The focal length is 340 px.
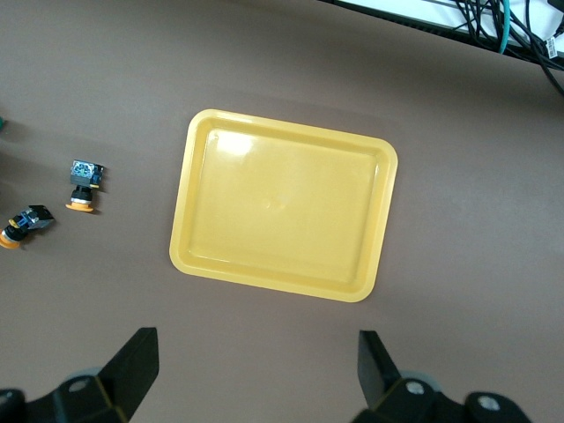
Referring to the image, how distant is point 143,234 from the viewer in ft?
1.88

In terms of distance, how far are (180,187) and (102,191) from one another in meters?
0.14

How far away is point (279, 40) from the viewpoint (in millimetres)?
555

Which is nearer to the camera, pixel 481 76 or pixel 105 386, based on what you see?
pixel 105 386

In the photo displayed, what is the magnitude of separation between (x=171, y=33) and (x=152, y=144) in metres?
0.18

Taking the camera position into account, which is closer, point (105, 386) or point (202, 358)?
point (105, 386)

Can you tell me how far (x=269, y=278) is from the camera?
1.830ft

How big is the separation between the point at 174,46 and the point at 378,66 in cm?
33.6

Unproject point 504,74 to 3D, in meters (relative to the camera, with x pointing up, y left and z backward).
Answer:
(0.228, -0.363, -0.556)

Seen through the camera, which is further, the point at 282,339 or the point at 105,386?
the point at 282,339

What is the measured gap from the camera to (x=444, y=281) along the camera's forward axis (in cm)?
57.4

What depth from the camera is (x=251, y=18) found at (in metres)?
0.55

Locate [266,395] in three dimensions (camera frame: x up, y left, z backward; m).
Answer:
(-0.315, 0.031, -0.585)

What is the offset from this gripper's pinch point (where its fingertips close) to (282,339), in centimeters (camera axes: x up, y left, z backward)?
(-15.6, -0.8, -41.6)

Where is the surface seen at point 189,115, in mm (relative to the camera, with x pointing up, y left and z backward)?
(162, 157, -562)

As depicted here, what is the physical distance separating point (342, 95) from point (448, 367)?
494 millimetres

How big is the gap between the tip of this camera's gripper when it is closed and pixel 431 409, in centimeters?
8.6

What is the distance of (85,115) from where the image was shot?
0.56 m

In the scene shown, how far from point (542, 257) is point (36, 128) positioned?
878 millimetres

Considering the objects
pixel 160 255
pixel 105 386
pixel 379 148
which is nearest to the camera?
pixel 105 386

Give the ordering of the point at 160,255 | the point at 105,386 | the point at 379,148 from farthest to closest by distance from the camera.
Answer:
the point at 160,255, the point at 379,148, the point at 105,386

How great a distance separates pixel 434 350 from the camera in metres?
0.58

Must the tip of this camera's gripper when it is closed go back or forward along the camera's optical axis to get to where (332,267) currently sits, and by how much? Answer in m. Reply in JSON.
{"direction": "forward", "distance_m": 0.410}

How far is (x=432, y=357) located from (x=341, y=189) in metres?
0.33

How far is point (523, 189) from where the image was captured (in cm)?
56.6

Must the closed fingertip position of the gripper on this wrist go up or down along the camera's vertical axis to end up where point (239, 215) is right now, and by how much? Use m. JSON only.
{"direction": "up", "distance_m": 0.056}

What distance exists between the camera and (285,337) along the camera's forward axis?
58.0cm
